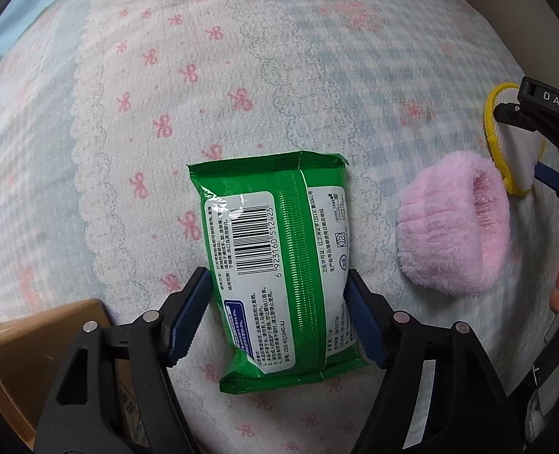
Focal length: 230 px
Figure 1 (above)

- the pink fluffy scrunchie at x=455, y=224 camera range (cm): 7.4
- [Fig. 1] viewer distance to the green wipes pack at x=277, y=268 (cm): 9.2
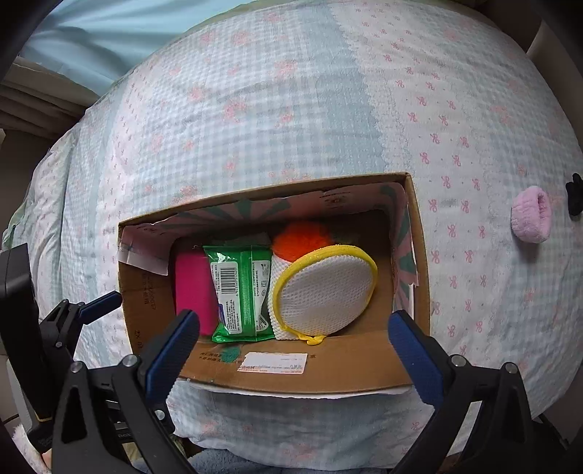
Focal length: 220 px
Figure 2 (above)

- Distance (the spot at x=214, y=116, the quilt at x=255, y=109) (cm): 7.5
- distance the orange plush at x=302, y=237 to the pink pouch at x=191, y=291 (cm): 14.8
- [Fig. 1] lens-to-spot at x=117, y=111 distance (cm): 10.6
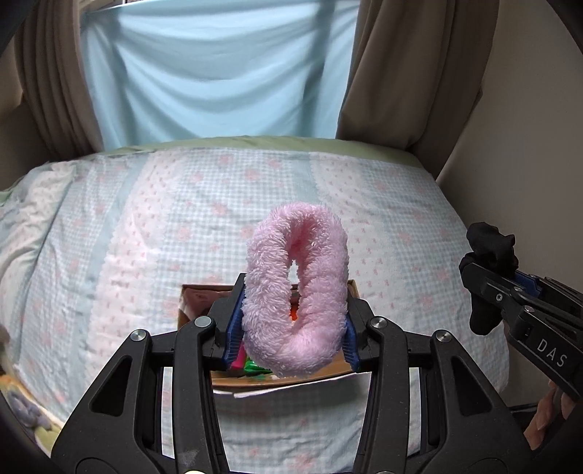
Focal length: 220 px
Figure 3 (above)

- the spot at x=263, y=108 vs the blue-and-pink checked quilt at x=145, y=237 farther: spot at x=263, y=108
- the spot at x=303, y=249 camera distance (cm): 9.7
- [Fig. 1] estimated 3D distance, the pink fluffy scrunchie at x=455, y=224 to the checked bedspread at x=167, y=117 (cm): 15.6
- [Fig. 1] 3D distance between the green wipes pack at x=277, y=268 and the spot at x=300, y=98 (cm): 9.2
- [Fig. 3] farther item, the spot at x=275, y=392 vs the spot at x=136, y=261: spot at x=136, y=261
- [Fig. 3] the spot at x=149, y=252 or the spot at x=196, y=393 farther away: spot at x=149, y=252
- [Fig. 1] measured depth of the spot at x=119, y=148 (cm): 10.8
